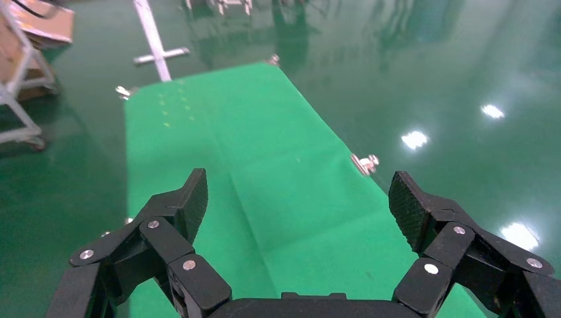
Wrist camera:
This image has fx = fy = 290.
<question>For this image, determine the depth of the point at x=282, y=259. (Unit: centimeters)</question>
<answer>59.0</answer>
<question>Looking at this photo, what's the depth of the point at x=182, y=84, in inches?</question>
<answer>42.6</answer>
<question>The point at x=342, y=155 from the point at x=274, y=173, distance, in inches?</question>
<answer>7.4</answer>
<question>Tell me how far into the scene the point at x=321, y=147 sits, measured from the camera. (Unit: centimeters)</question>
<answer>79.9</answer>
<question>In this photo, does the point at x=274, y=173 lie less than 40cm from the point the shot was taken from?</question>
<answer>no</answer>
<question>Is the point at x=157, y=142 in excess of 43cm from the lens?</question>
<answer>yes</answer>
